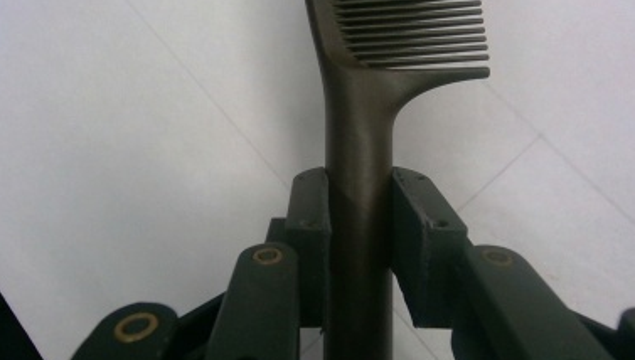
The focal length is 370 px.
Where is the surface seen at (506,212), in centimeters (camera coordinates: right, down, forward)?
(7.4, 1.3, 14.1)

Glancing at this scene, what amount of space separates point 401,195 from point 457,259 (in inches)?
0.78

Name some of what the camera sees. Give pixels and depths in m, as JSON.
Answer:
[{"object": "handle", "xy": [359, 232], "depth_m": 0.087}]

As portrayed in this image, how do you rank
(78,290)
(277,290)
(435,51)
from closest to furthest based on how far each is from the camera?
(277,290), (435,51), (78,290)

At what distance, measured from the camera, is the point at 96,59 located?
0.161 meters

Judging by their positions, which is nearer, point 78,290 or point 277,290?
point 277,290

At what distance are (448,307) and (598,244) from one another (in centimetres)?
10.4

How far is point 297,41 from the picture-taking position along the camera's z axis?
0.160m

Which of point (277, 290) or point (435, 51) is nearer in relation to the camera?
point (277, 290)

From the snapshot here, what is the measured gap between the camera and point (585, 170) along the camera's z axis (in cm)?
14.4

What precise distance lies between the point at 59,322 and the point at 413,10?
160 millimetres

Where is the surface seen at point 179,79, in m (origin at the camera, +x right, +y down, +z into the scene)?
(-0.059, -0.043, 0.158)

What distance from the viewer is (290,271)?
0.214 feet

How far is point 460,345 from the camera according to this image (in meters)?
0.068

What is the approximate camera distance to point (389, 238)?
90 mm

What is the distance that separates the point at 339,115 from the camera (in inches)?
3.42

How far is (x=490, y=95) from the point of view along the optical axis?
152mm

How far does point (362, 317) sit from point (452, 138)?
0.298 ft
